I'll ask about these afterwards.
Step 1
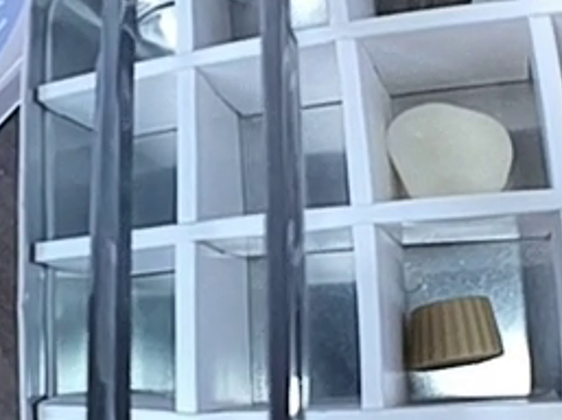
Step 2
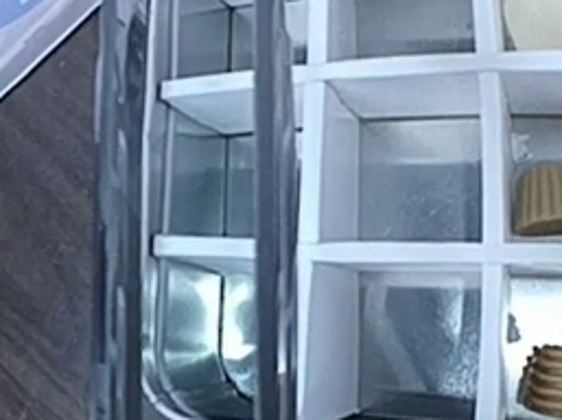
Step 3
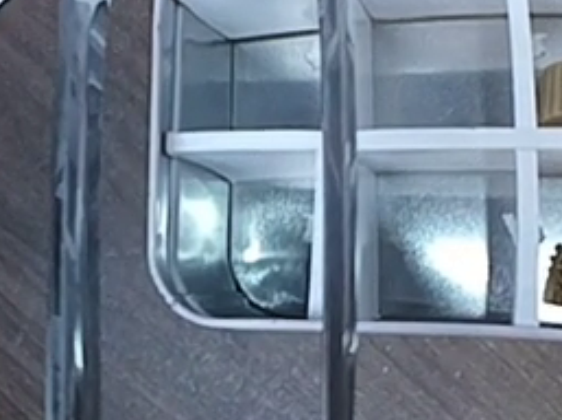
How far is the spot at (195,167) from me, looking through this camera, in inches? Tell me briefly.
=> It's 7.7 in away.
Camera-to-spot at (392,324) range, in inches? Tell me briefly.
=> About 7.4 in from the camera.
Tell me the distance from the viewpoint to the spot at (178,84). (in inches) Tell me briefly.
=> I'd say 7.6 in.
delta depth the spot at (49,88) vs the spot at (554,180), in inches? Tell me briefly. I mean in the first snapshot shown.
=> Looks like 1.6 in.
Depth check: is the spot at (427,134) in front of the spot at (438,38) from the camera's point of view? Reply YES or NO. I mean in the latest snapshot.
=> YES.
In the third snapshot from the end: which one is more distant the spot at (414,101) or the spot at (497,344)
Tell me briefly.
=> The spot at (414,101), by depth.
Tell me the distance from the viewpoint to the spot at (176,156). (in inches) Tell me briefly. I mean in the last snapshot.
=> The spot at (176,156) sits about 7.4 in away.
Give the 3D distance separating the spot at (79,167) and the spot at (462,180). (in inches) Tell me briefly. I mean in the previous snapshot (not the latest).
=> Best guess: 5.5 in.
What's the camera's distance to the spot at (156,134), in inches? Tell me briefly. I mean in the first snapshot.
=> Roughly 8.1 in from the viewpoint.
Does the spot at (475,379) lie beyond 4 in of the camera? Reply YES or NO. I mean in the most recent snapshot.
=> YES.
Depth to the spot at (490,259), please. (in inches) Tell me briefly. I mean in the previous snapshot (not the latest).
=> Its depth is about 6.5 in.
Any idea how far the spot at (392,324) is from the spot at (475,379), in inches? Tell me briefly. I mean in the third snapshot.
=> 1.5 in
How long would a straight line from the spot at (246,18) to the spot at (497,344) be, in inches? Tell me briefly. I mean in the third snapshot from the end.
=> It's about 4.5 in.
